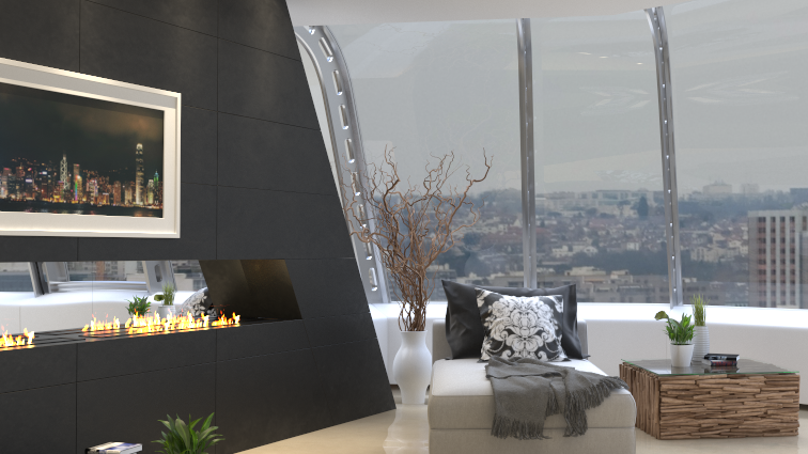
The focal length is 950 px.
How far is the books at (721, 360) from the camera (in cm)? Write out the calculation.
Endpoints: (703, 360), (737, 362)
True size ≈ 24.1 cm
Size in pixels = √((737 − 703)² + (362 − 360)²) = 34 px
Depth = focal length × true size ÷ size in pixels = 950 × 24.1 ÷ 34 = 673.4 cm
